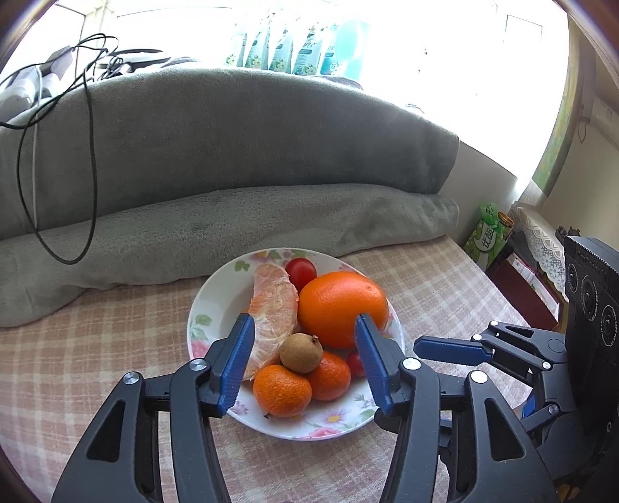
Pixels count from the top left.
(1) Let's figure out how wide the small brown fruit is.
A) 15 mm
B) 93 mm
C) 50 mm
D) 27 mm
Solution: D) 27 mm
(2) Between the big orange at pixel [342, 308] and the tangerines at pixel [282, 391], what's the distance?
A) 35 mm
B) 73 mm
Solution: B) 73 mm
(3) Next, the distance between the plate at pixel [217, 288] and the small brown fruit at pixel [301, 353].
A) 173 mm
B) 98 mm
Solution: B) 98 mm
